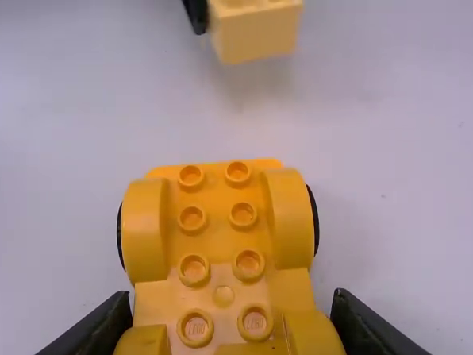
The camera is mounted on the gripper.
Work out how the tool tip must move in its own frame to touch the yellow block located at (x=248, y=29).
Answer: right by 0.6 centimeters / up by 7.8 centimeters / forward by 6.1 centimeters
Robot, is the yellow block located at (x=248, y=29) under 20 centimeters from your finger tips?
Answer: yep
